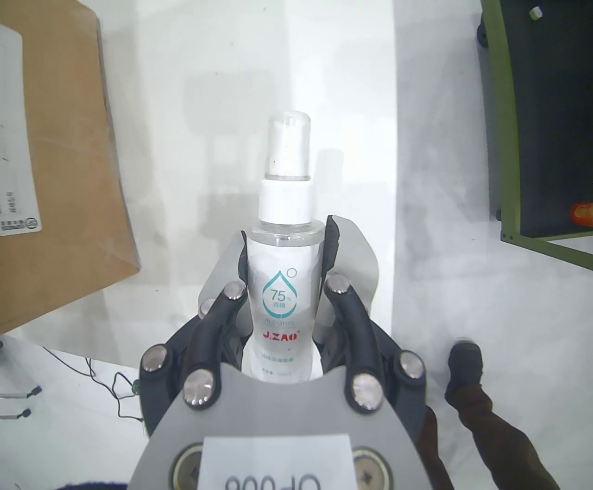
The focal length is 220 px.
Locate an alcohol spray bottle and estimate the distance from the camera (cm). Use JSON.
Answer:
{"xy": [282, 297], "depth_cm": 10.2}

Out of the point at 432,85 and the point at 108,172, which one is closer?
the point at 108,172

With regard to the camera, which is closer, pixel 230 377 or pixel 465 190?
pixel 230 377

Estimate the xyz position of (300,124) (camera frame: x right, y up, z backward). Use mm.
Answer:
(5, 46, -91)

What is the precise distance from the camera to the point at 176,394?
0.06m

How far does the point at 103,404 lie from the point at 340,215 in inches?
71.60

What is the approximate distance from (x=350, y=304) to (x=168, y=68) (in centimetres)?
21.1

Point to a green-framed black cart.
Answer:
[542,138]

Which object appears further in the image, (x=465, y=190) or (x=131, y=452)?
(x=131, y=452)

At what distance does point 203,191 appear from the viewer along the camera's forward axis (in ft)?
0.59

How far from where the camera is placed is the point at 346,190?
0.512ft

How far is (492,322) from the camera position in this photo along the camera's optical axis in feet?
2.30

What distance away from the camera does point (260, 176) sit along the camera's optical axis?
0.17m

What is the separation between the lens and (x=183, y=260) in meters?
0.20

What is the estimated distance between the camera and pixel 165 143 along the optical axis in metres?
0.18

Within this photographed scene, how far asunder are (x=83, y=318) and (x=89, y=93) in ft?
0.78

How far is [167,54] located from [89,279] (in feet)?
0.60

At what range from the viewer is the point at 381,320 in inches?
6.60

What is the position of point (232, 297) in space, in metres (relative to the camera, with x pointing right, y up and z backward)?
(-0.021, -0.023, -0.084)
